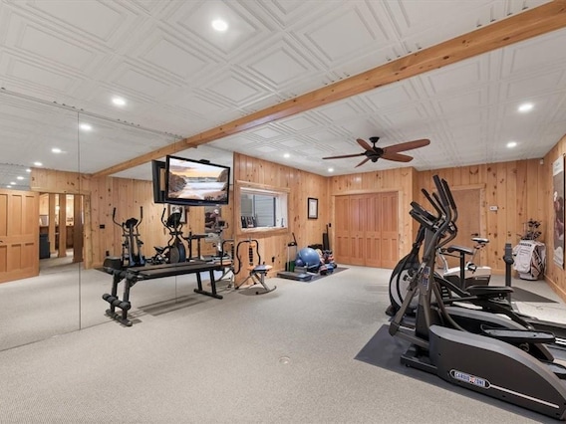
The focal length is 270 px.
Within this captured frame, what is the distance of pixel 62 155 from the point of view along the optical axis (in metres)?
3.90

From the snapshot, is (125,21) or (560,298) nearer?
(125,21)

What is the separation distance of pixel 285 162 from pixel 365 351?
4.84 m

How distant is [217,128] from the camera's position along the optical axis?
418cm

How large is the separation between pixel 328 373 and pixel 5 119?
15.7ft

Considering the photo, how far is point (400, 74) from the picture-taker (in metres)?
2.36

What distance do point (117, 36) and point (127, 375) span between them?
9.27ft

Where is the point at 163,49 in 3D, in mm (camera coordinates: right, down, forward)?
(-999, -1375, 2296)

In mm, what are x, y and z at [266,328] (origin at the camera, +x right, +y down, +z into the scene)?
(-198, 1470, 3355)

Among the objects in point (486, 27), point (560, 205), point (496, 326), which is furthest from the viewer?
point (560, 205)

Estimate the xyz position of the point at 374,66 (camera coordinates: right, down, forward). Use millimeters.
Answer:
(871, -1388, 2491)

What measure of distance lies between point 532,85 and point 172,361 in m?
4.69

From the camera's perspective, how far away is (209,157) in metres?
5.18

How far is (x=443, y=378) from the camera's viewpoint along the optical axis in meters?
2.20

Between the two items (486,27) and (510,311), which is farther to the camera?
(510,311)

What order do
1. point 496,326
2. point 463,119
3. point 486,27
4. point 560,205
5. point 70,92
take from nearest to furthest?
point 486,27 → point 496,326 → point 70,92 → point 463,119 → point 560,205

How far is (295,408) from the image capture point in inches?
76.2

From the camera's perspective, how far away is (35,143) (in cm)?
397

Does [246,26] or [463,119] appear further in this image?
[463,119]

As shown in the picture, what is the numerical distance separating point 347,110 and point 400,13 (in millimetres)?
1693

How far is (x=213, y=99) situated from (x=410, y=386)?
3.54 m

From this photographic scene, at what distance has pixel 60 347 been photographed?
9.84 ft

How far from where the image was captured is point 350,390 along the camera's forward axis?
2.12 meters
